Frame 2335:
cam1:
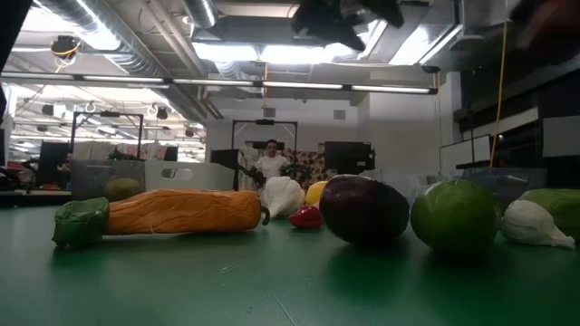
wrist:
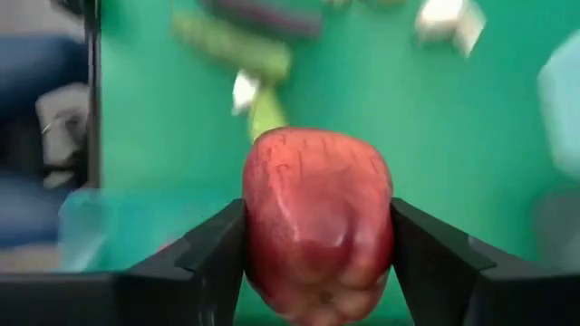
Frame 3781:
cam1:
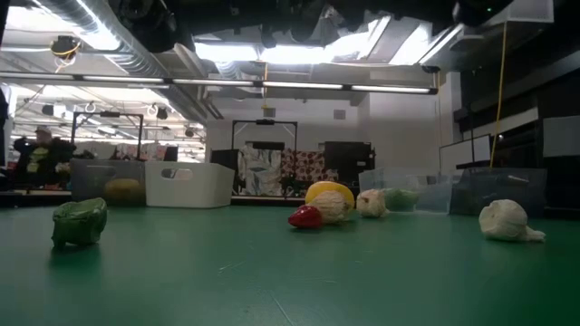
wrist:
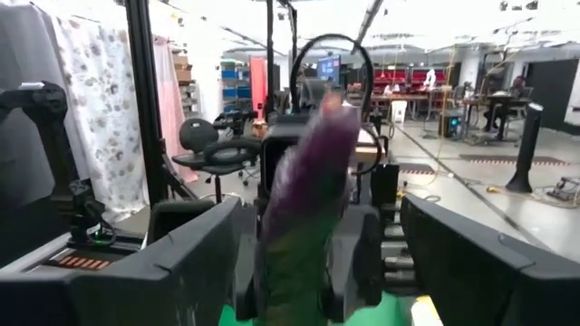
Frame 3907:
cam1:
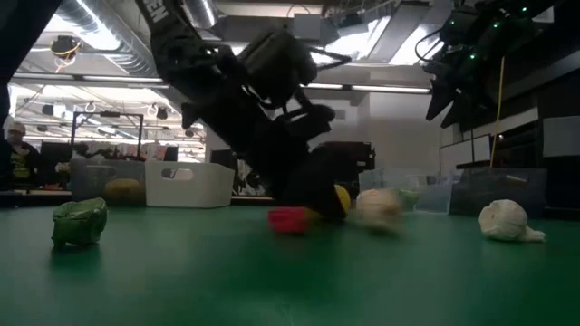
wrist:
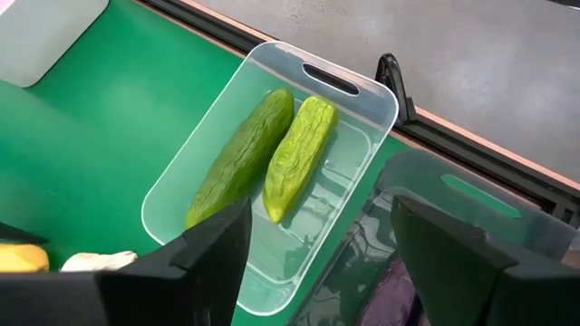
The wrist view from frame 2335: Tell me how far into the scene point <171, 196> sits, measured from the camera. Approx. 14.5 inches
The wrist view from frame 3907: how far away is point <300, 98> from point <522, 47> Approx. 49.6 inches
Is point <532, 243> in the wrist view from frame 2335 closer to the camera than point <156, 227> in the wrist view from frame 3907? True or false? False
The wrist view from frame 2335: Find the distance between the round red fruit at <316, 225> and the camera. Approx. 3.2 inches
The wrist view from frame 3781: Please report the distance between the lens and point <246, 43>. Approx. 215.5 inches
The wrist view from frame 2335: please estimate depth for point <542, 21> Approx. 12.0 inches
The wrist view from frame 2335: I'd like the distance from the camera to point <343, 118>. Approx. 13.2 inches
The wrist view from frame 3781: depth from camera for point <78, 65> Approx. 92.9 inches
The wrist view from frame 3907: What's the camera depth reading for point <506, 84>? Approx. 42.9 inches
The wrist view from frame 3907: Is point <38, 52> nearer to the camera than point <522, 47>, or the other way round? Point <38, 52>
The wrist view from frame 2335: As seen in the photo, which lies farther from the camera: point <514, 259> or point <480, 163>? Point <480, 163>
